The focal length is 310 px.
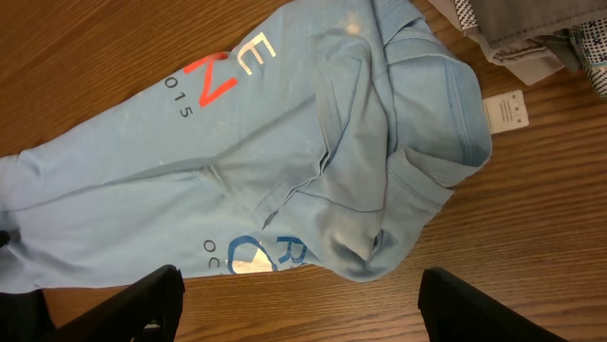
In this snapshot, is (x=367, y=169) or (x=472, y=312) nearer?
(x=472, y=312)

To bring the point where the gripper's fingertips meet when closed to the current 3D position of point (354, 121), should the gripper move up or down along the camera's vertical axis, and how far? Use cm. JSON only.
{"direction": "up", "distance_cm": 7.2}

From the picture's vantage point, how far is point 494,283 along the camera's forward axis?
0.793 feet

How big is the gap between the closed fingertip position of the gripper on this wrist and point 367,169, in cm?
15.0

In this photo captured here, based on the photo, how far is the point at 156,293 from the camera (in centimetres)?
7.8

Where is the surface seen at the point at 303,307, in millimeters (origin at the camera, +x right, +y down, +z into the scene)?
(3, 138, 309)

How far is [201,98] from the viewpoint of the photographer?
310 millimetres

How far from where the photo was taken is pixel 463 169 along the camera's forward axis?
21.5cm

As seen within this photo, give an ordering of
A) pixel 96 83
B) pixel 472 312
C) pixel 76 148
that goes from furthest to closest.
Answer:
pixel 76 148, pixel 96 83, pixel 472 312

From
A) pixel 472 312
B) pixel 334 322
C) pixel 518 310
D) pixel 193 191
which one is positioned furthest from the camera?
pixel 193 191

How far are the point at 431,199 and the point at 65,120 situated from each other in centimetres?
43.6

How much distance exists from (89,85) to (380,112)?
0.343 metres

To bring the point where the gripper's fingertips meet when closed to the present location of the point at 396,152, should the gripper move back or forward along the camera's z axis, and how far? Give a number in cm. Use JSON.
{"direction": "forward", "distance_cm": 13.3}

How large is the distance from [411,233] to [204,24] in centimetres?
26.8

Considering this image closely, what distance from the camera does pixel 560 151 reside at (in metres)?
0.212

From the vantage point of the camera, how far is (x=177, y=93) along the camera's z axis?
319 millimetres

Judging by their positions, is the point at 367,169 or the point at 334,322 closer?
the point at 367,169

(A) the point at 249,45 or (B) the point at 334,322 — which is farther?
(B) the point at 334,322

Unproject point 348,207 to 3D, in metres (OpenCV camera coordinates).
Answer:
(0.037, 0.029, 0.239)

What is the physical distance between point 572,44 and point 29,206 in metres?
0.619

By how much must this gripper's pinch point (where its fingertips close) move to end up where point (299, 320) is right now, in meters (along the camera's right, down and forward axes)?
(-0.001, 0.119, 0.218)

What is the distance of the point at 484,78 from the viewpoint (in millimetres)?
221

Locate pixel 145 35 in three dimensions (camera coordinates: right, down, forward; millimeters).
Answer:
(-164, -142, 323)

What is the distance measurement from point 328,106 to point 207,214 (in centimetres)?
17.6

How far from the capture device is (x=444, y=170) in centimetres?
21.8

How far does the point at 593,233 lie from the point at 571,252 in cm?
1.9

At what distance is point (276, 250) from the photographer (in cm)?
30.0
